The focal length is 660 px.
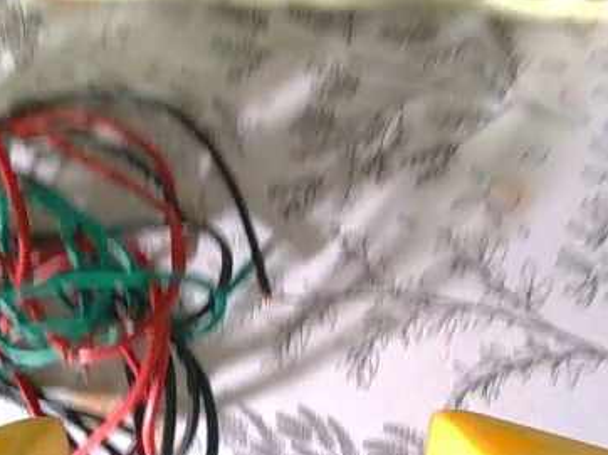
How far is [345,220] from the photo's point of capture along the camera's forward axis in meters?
0.20

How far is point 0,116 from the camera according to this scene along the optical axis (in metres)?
0.23

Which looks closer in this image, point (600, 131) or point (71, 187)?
point (600, 131)

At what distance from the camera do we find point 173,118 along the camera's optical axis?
21.7 cm

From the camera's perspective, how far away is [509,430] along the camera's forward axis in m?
0.09

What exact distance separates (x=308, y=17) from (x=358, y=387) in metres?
0.12

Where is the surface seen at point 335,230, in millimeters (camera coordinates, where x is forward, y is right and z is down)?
(202, 9, 1)

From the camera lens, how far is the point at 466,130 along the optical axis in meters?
0.20

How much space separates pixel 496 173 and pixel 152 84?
0.12 meters

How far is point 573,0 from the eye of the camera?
0.575 feet

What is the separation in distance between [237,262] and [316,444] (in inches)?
2.33

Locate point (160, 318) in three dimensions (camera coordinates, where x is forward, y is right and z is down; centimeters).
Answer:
(16.9, -3.7, 2.3)

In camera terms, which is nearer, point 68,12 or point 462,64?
point 462,64

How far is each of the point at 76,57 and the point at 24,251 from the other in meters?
0.08

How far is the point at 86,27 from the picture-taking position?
0.23 metres

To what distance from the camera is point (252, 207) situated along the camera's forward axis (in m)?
0.21

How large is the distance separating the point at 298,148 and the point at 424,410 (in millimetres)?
86

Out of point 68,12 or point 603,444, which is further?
point 68,12

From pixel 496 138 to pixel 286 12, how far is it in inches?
3.03

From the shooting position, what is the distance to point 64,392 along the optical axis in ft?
0.71

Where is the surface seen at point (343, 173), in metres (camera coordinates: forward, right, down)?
(0.203, 0.012, -0.017)
